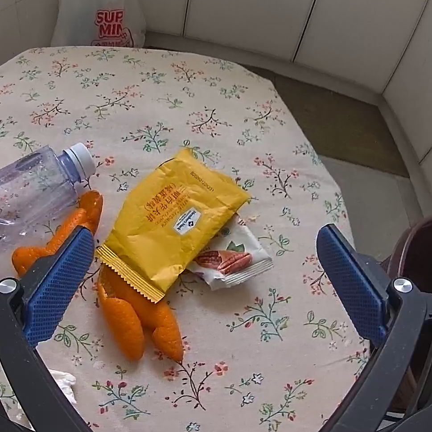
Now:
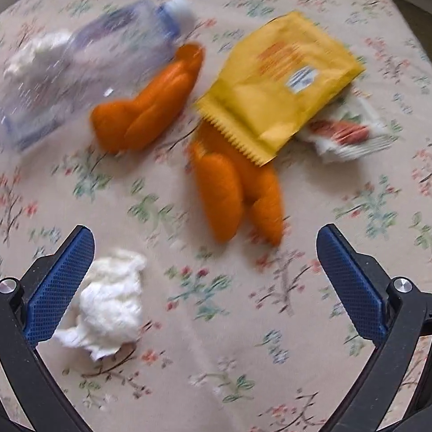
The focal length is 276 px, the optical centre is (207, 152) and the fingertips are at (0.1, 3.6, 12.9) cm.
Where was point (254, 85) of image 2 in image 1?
[144, 234]
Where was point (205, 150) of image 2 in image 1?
[107, 294]
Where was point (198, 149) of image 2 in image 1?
[102, 289]
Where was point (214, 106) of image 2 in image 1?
[111, 255]
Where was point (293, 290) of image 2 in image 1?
[201, 391]
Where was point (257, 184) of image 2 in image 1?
[153, 317]
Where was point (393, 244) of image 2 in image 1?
[290, 341]
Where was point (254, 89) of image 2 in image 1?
[144, 237]
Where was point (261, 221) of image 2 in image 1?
[162, 344]
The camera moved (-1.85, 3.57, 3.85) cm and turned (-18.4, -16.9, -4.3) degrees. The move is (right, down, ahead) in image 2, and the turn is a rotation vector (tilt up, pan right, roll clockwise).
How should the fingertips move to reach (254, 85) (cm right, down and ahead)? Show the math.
Match in image 1: (144, 234)
Lens distortion: too large to triangulate
Estimated depth ≈ 17.2 cm
Right of the camera = (x - centre x) * depth / focal length = (254 - 207) * 17.2 / 276 = 2.9 cm
Down from the camera = (y - centre y) * depth / focal length = (85 - 152) * 17.2 / 276 = -4.2 cm
From the fingertips = (right, down, depth) - fingertips = (2.9, -4.2, 17.2) - (0.1, 3.6, 12.9) = (2.8, -7.8, 4.3) cm
Would the fingertips close on that exact spot? no
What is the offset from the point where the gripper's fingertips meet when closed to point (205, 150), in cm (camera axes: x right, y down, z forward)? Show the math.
Match in image 1: (107, 294)
Lens distortion: too large to triangulate
Estimated depth ≈ 16.6 cm
Right of the camera = (x - centre x) * depth / focal length = (205 - 207) * 16.6 / 276 = -0.1 cm
Down from the camera = (y - centre y) * depth / focal length = (150 - 152) * 16.6 / 276 = -0.1 cm
From the fingertips = (right, down, depth) - fingertips = (-0.1, -0.1, 16.6) - (0.1, 3.6, 12.9) = (-0.2, -3.7, 3.7) cm
Would the fingertips close on that exact spot? no
